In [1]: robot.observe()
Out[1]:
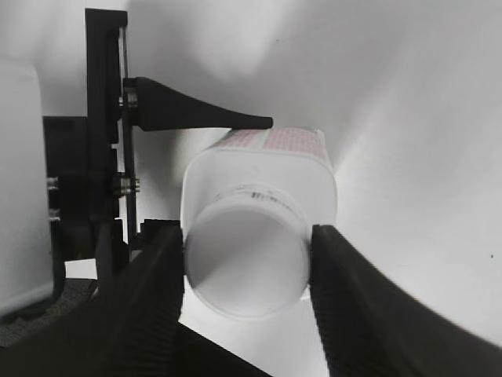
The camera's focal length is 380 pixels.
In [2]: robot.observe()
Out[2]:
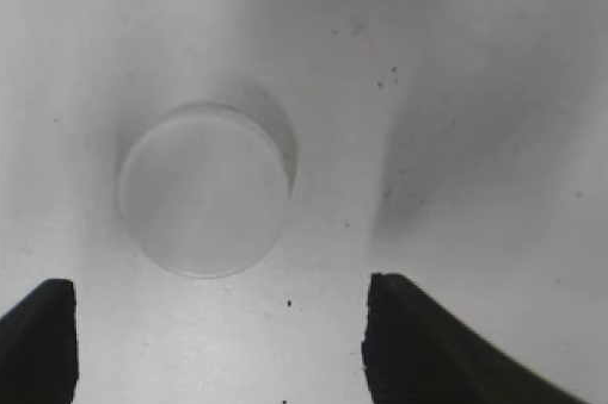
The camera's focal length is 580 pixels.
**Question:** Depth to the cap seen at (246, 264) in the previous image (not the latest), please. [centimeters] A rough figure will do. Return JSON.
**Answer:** {"estimate_cm": 11}

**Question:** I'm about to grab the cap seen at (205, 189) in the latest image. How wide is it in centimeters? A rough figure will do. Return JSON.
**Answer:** {"estimate_cm": 4}

